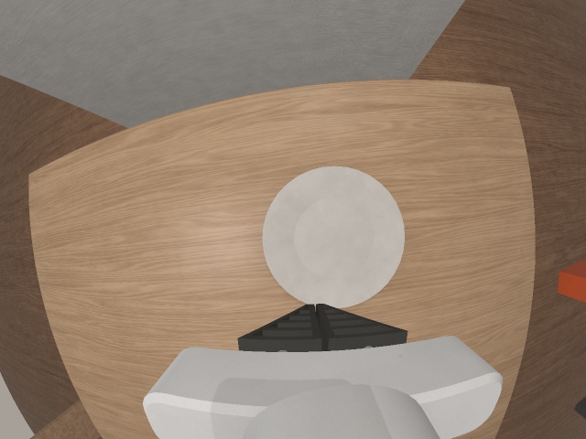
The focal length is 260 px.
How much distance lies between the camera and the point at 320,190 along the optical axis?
37.2cm

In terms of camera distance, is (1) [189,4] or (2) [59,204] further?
(2) [59,204]

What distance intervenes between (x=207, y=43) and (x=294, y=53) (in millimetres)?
254

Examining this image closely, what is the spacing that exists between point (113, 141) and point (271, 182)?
0.33m

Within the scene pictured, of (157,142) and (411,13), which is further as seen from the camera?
(411,13)

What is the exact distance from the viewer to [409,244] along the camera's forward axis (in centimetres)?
37.4

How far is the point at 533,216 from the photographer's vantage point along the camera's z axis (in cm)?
35.2

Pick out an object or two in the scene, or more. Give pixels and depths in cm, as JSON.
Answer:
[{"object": "plate", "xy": [333, 237], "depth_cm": 37.8}]

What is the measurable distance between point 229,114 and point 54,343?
2263mm

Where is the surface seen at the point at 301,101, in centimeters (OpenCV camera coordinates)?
(1.4, -18.5, 37.8)

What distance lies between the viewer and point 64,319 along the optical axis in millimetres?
433

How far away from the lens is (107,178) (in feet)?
1.34

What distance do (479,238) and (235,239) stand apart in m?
0.41

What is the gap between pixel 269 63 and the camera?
69.5 centimetres

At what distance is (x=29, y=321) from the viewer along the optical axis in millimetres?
1273

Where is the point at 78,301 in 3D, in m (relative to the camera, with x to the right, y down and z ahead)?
(-0.484, 0.185, 0.426)

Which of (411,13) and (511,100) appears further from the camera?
(411,13)

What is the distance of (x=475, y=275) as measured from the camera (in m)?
0.37
